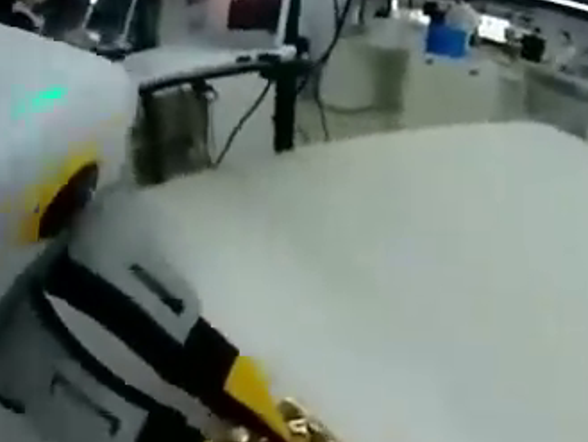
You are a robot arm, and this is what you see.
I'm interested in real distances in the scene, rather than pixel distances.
Kindly provide the distance between the spot at pixel x=546, y=187 and the spot at pixel x=122, y=97. Reply in plain English. About 51.5cm.
Work out how far the spot at pixel x=413, y=59 is from the camera's viewpoint. Reply in plain English. Estimated at 254.7cm.
Find the distance between the spot at pixel x=578, y=181 and the camera. Reply in plain English. It's about 47.0cm away.
More than 9cm between the camera and the spot at pixel x=329, y=369? True or false? true
Find the depth of the spot at pixel x=528, y=410. Reply in plain English. Depth: 15.6cm.
Less than 4cm from the camera: is that where the spot at pixel x=122, y=97 is? True or false? false
